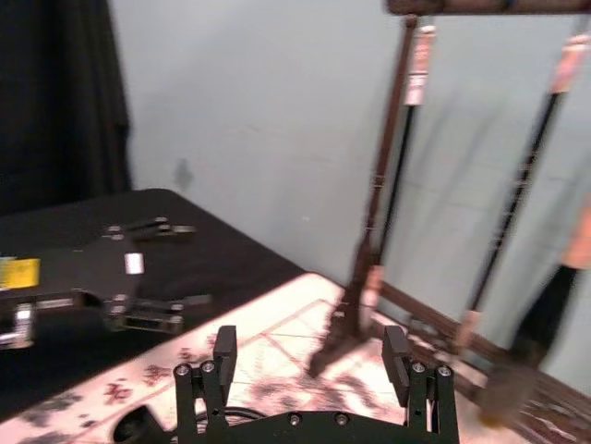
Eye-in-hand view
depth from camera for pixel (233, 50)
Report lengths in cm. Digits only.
57.8
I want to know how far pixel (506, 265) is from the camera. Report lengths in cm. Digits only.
36.6
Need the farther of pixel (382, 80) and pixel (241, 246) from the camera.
pixel (241, 246)
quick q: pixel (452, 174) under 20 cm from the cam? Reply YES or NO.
NO.
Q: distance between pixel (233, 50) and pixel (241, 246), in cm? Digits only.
31.4
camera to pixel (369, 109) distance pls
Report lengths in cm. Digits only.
43.0
